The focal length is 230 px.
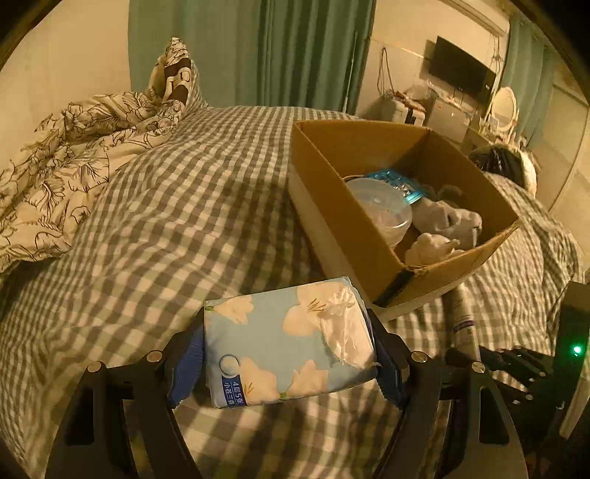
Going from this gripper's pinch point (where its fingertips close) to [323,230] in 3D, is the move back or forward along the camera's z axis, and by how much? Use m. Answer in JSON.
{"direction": "forward", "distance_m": 0.056}

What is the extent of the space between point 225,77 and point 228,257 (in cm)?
133.9

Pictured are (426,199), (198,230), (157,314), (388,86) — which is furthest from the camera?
(388,86)

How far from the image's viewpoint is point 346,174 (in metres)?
0.272

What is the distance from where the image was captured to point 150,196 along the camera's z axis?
201 millimetres

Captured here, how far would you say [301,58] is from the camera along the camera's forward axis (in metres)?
1.456

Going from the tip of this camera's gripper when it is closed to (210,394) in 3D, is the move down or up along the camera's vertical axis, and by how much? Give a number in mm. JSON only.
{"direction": "down", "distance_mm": 32}

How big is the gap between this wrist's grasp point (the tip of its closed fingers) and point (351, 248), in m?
0.060

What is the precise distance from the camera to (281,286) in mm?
193

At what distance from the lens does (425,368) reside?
62 millimetres

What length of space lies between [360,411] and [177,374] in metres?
0.144

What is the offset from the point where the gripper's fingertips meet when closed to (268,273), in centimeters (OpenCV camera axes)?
(-1.5, -1.6, 6.7)

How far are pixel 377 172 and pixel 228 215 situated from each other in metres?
0.204

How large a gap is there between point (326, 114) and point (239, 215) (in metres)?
0.430

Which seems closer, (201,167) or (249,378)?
(249,378)

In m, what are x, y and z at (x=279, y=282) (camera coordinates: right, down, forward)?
(-0.006, 0.026, 0.195)

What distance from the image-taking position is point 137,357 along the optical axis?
89 millimetres

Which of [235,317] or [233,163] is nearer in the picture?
[235,317]

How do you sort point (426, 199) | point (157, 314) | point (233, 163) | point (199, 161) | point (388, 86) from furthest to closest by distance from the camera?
point (388, 86), point (233, 163), point (199, 161), point (426, 199), point (157, 314)

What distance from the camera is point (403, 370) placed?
0.210 feet

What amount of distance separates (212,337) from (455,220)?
0.255 meters

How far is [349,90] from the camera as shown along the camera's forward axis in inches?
64.58

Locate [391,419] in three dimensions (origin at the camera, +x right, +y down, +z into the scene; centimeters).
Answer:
(8.8, 13.8, 13.5)

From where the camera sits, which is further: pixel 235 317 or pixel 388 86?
pixel 388 86

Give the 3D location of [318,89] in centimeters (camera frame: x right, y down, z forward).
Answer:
(29.1, -148.7, 167.2)

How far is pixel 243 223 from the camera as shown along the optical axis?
0.227 m

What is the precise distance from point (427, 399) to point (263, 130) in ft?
1.496
